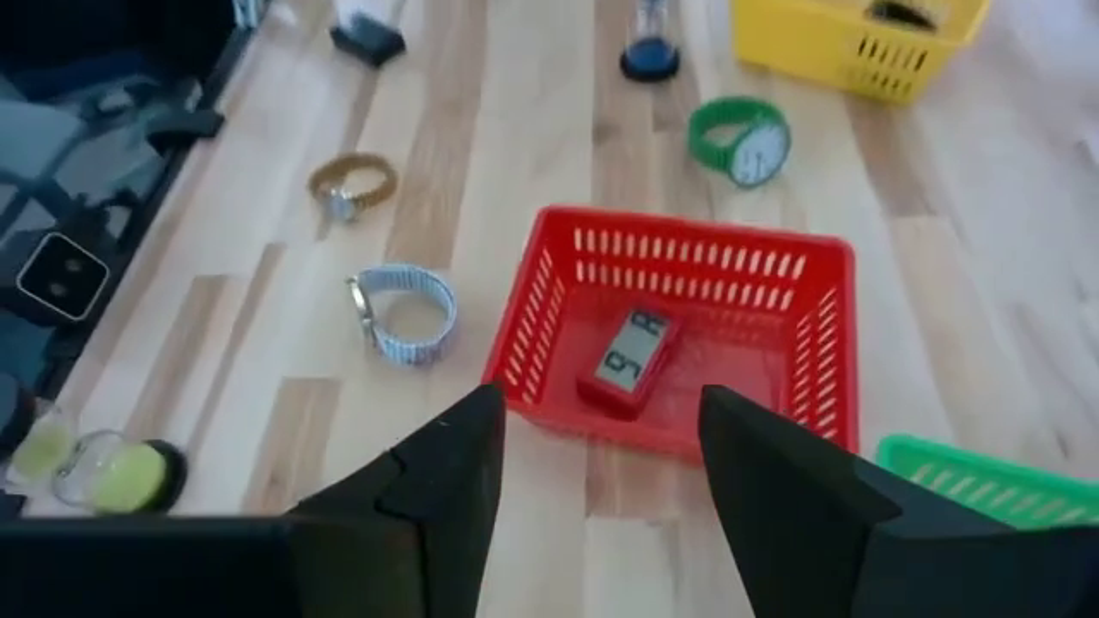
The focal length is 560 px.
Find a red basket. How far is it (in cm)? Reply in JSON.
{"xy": [550, 318], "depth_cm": 30.3}
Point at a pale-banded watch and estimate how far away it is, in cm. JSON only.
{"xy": [404, 311], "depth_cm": 33.5}
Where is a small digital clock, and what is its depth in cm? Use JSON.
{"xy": [629, 357], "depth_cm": 28.8}
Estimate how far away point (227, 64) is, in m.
0.495
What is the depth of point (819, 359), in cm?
25.6
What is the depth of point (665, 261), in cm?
29.4
